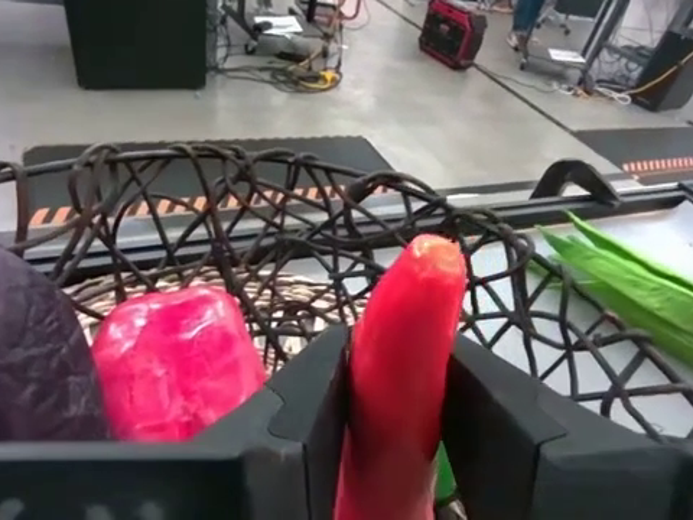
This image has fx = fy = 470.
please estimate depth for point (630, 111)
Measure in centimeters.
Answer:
343.5 cm
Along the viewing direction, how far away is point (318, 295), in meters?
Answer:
0.243 m
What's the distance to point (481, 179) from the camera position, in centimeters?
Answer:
225.8 cm
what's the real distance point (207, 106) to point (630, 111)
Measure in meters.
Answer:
3.027 m
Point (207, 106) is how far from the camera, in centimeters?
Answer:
228.3 cm
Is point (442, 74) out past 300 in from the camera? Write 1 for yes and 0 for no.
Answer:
0
